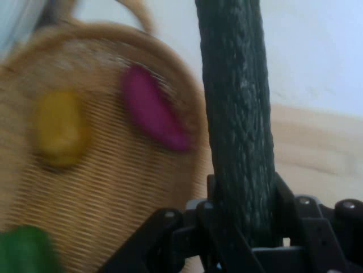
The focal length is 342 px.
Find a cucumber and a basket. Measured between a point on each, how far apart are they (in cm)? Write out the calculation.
Cucumber: at (237, 114), depth ≈ 13.9 cm
Basket: at (101, 188), depth ≈ 37.9 cm
Difference in the image plane ≈ 12.9 cm
Depth difference = 37.9 − 13.9 = 24.0 cm
Straight-line distance = √(difference in the image plane² + depth difference²) = √(12.9² + 24.0²) = 27.2 cm
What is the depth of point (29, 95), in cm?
41.0
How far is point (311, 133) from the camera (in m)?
0.381
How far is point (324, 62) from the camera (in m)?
0.413
